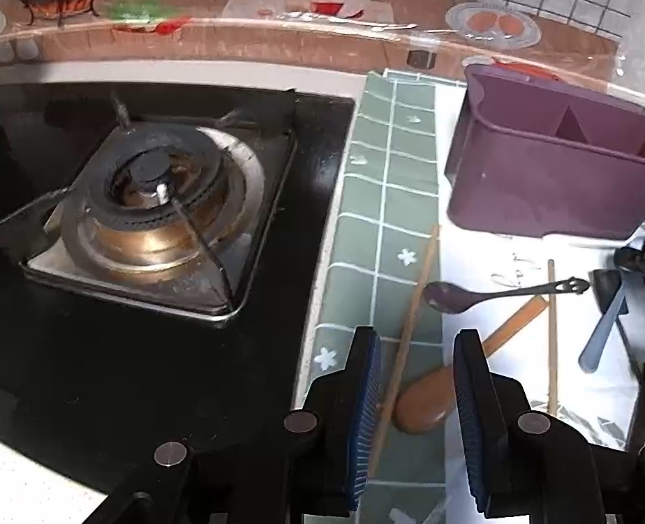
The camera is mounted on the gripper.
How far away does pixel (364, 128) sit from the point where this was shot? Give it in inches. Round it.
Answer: The camera is 16 inches from pixel (364, 128).
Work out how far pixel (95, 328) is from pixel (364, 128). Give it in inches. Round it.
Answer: 12 inches
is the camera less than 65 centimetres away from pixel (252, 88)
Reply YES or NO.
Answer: YES
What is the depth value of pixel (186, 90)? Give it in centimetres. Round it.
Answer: That's 45 centimetres.
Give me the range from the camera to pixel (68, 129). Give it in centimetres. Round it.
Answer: It's roughly 41 centimetres from the lens.
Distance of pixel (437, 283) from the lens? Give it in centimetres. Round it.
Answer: Maybe 30 centimetres.
